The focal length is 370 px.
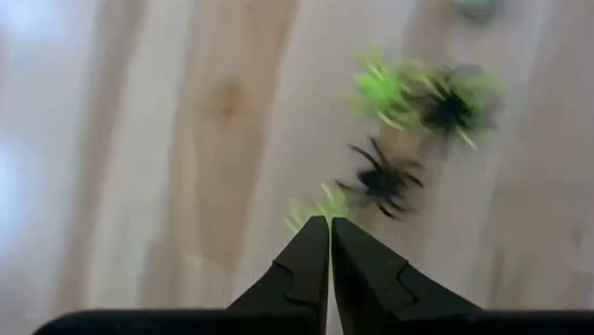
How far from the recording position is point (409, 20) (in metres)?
0.14

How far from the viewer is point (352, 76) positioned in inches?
5.58

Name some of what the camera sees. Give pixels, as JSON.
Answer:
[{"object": "lime green spider", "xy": [329, 212]}]

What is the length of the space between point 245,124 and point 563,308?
14.1 cm

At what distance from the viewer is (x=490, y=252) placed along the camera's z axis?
0.454 ft

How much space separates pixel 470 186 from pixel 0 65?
0.21 m

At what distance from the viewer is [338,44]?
0.464 ft

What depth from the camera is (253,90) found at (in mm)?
149

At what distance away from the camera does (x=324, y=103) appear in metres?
0.14

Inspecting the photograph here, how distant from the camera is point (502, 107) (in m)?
0.13

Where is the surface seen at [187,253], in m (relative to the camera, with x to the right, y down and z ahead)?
(-0.048, 0.038, 0.160)

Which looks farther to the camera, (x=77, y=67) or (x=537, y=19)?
(x=77, y=67)

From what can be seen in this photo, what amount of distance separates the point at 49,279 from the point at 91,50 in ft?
0.36

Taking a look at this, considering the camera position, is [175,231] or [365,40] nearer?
[365,40]

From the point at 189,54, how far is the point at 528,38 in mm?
130

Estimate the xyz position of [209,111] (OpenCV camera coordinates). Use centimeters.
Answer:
(-3.7, -2.4, 15.3)

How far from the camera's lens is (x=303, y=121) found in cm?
14.6
